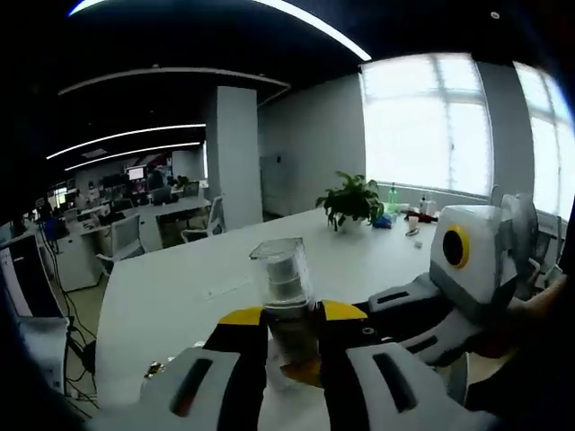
> Quick check: how far is the spot at pixel (271, 178) from the spot at pixel (346, 187)?
Options: 2.1 m | 3.2 m
3.2 m
> Which one's nearer, the spot at pixel (346, 187) or the spot at pixel (363, 110)?
Options: the spot at pixel (363, 110) | the spot at pixel (346, 187)
the spot at pixel (346, 187)
> Any idea how far the spot at pixel (422, 337) is from the spot at pixel (217, 90)?
Options: 3.4 m | 2.0 m
3.4 m
> Give me the depth of the spot at pixel (303, 119).
Options: 5.1 m | 3.1 m
3.1 m
> The spot at pixel (271, 178) — depth?
Options: 4.1 m | 2.7 m
4.1 m
